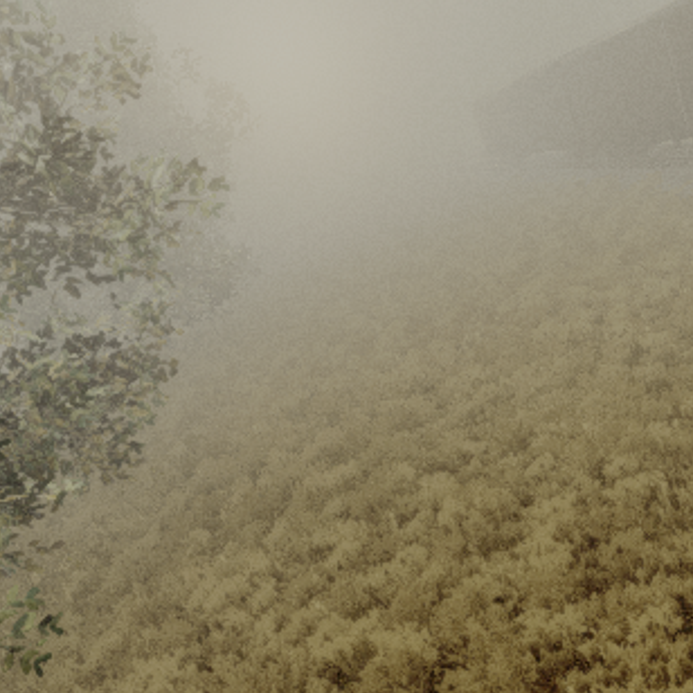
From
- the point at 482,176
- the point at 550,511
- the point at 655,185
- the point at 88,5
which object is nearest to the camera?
the point at 550,511

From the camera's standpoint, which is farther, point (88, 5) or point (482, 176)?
point (482, 176)

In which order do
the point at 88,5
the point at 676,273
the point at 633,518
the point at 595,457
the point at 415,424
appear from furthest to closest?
1. the point at 88,5
2. the point at 676,273
3. the point at 415,424
4. the point at 595,457
5. the point at 633,518

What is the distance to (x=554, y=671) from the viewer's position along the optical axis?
20.9ft

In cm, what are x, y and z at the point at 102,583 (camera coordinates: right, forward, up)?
(-367, 1176, -375)

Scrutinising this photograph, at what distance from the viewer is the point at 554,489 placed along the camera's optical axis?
349 inches

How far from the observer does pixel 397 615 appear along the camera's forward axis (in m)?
7.76

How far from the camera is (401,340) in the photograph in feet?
61.7

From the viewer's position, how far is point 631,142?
26337mm

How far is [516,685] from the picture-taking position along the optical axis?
19.6ft

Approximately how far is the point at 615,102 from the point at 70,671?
83.5 ft

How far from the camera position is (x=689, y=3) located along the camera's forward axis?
19058mm

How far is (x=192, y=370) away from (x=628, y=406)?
796 inches

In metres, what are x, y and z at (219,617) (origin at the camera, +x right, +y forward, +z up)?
(-1.53, 9.25, -3.46)

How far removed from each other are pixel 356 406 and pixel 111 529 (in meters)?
5.44

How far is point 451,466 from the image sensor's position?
1115cm

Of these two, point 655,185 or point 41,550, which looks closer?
point 41,550

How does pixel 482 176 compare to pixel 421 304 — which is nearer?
pixel 421 304

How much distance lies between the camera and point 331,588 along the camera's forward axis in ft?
27.8

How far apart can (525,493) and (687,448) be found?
7.52 ft

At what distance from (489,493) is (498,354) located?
587 centimetres
